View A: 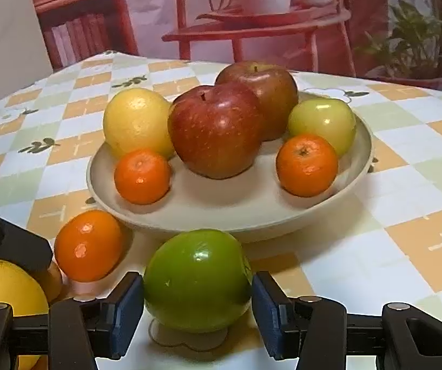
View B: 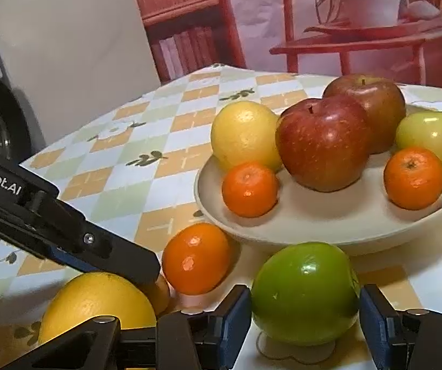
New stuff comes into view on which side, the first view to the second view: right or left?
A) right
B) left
B

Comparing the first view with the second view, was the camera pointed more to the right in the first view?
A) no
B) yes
B

